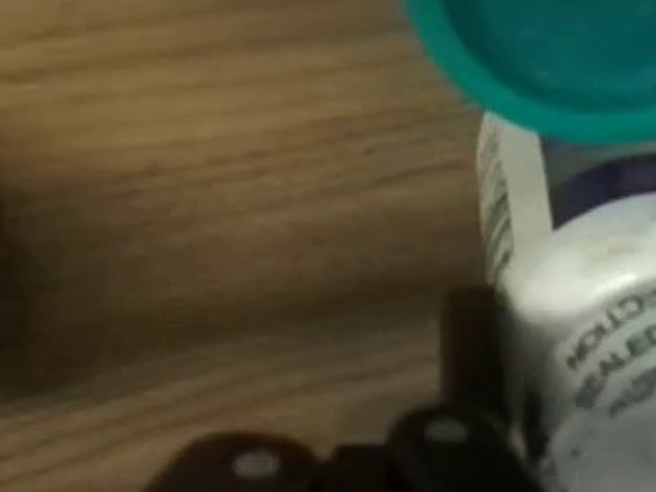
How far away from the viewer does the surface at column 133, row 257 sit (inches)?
~9.2 inches.
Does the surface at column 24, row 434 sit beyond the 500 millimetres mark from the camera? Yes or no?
No.
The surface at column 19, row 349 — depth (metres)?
~0.248 metres.
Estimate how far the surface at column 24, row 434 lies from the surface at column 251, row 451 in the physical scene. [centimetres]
~15.2 centimetres.
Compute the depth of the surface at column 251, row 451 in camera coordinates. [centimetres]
~12.0 centimetres.
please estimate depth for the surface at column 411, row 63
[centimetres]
~20.9 centimetres.
